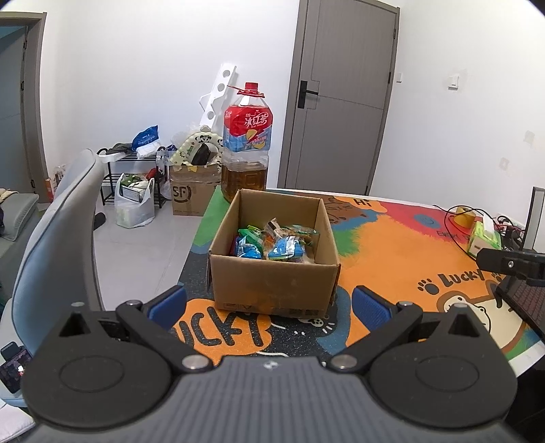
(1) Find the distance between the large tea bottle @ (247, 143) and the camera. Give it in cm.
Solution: 54.6 centimeters
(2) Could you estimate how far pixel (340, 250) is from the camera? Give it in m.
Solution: 0.494 meters
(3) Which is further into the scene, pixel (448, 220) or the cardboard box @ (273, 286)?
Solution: Pixel (448, 220)
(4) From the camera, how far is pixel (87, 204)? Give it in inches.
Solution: 13.4 inches
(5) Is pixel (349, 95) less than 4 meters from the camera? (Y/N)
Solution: Y
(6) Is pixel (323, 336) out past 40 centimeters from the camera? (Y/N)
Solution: N
